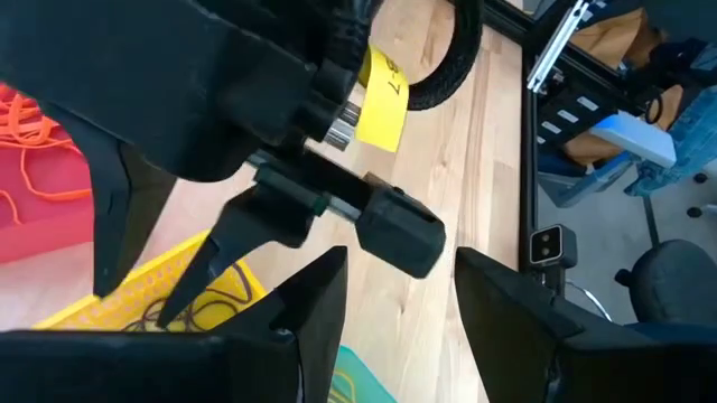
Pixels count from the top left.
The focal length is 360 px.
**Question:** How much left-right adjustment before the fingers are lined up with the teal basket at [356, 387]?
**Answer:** 1.4 cm to the left.

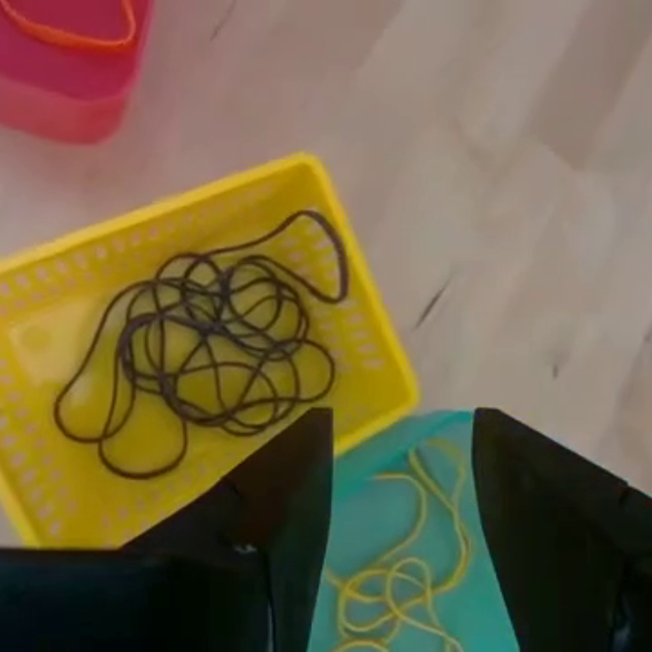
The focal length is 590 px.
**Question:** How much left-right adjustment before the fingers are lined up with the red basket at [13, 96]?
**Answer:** 11.8 cm to the left.

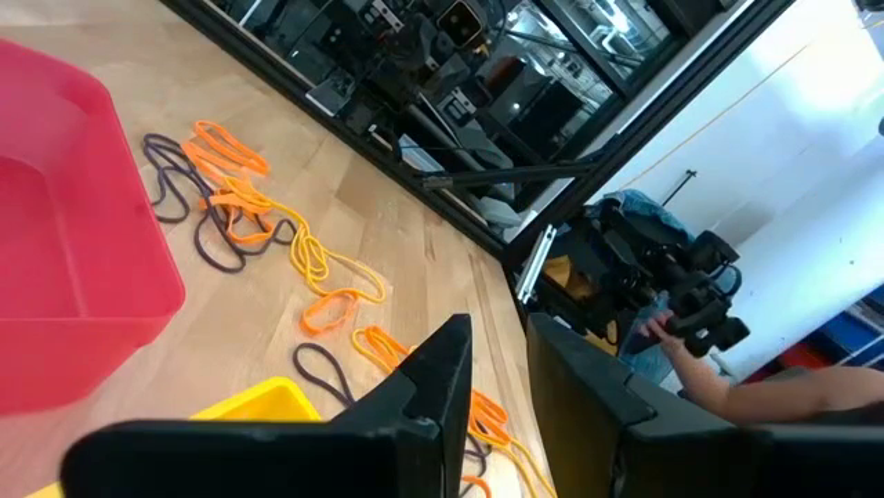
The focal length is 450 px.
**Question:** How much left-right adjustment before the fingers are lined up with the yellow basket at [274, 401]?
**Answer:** 8.7 cm to the left.

